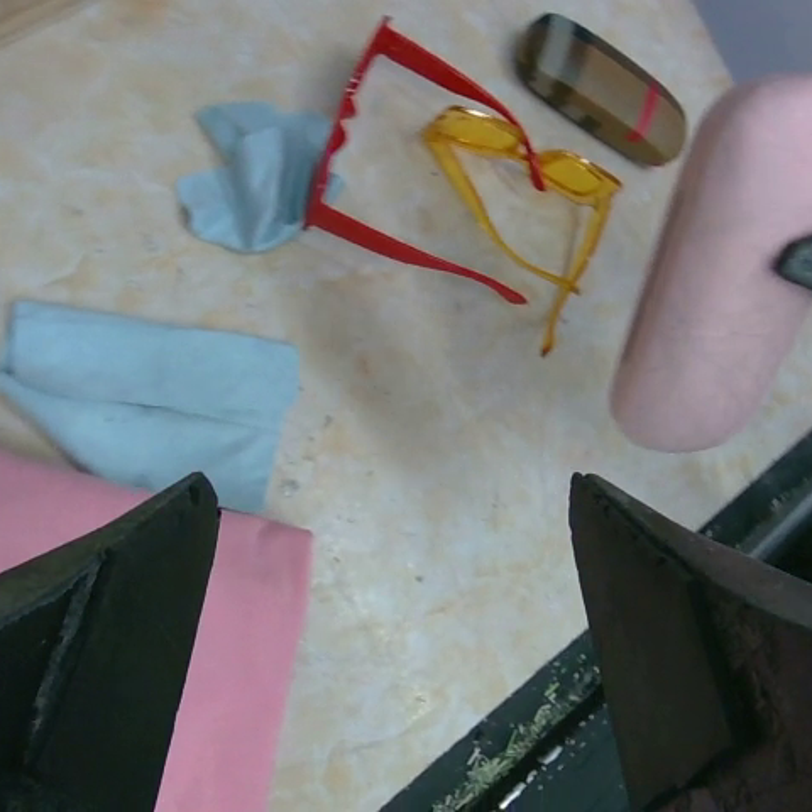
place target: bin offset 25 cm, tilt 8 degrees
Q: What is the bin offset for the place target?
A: 25 cm
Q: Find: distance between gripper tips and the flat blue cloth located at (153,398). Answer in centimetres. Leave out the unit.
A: 20.9
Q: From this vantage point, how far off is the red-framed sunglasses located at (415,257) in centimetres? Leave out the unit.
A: 37.2
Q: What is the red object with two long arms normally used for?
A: It is worn on the face over the eyes.
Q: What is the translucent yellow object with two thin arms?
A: It is a pair of yellow-framed glasses with yellow lenses.
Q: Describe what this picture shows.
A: A gripper's two dark fingers reach over a pale mottled surface holding two pairs of glasses, blue and pink cloths, and a couple of rounded cases.
